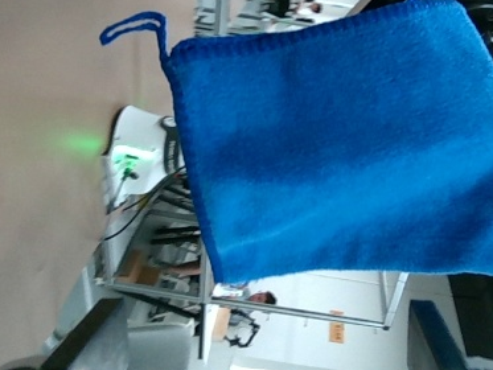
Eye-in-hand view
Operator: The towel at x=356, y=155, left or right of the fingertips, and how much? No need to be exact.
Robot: Right by 38 mm.
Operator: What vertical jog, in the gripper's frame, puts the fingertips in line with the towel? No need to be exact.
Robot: Up by 46 mm.
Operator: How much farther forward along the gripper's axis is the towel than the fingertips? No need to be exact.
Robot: 101 mm.
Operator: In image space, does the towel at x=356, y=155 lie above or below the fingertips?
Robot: Above.
